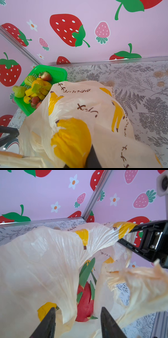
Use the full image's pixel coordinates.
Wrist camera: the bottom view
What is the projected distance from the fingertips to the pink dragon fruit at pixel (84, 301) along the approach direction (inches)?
5.2in.
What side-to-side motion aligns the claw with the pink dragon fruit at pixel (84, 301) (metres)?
0.021m right.
